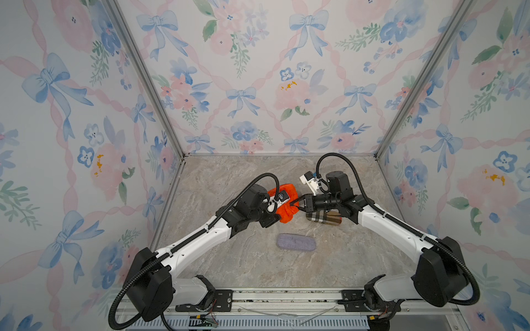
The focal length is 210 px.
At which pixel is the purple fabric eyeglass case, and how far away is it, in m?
(293, 242), 0.865 m
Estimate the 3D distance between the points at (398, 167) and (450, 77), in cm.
45.2
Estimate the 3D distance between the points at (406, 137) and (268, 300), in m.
0.986
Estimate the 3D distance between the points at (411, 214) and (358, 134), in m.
0.486
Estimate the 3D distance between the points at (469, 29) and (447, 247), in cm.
77.6
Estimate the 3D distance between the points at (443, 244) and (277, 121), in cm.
86.4
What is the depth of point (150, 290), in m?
0.403
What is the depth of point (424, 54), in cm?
84.0
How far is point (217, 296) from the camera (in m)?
0.765
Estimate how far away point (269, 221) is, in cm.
70.8
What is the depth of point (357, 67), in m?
0.891
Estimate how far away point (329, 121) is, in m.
1.105
